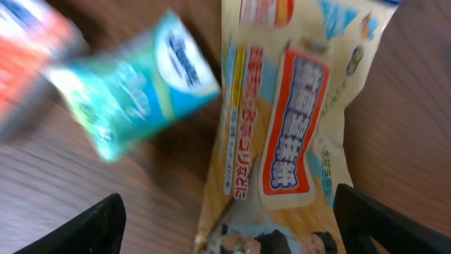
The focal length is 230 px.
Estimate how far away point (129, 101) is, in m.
0.11
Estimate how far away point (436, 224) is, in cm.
24.5
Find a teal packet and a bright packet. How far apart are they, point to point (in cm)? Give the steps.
Teal packet: pixel (132, 89), depth ~ 11.2 cm
Bright packet: pixel (301, 43), depth ~ 13.3 cm
Offset across the image ~ 9.5 cm
Depth offset = 13.3 - 11.2 = 2.1 cm
Total distance = sqrt(offset across the image**2 + depth offset**2) = sqrt(9.5**2 + 2.1**2) = 9.7 cm
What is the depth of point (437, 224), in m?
0.24
